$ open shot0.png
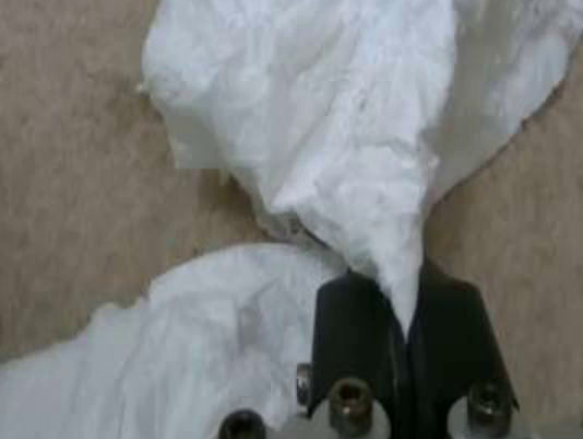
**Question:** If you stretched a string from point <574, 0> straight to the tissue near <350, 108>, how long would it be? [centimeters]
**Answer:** Approx. 9.8 cm

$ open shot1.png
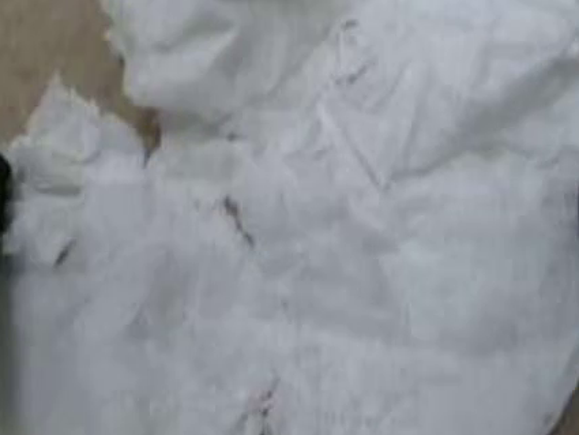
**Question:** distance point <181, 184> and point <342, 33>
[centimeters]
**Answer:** Approx. 3.7 cm

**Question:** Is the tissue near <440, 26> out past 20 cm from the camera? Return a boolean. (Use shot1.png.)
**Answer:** False

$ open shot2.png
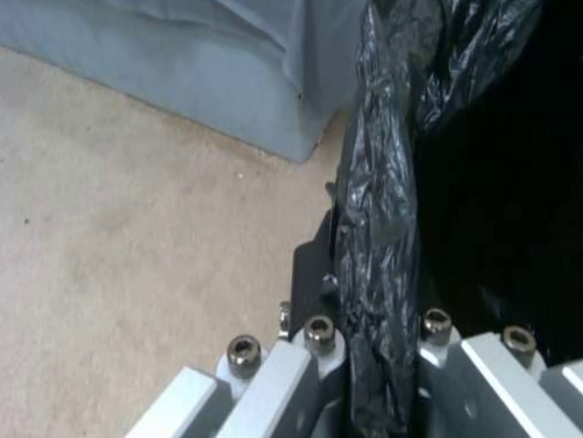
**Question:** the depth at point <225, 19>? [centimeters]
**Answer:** Approx. 54.7 cm

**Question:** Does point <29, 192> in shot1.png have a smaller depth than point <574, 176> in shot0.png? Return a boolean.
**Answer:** True

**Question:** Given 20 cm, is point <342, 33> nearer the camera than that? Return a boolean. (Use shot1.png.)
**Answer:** True

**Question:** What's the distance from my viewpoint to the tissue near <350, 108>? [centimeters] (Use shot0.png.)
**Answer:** Approx. 13.1 cm

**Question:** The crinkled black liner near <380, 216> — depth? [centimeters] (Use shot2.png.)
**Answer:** Approx. 11.5 cm

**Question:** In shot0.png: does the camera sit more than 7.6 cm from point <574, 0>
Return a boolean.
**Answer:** True

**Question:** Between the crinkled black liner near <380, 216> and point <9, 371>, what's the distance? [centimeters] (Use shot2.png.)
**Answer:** Approx. 60.1 cm

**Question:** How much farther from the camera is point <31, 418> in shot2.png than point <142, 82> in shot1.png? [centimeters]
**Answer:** 36.0 cm

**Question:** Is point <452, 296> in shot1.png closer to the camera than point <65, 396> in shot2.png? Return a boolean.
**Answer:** True

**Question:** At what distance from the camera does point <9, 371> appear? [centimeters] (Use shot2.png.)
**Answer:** Approx. 51.6 cm

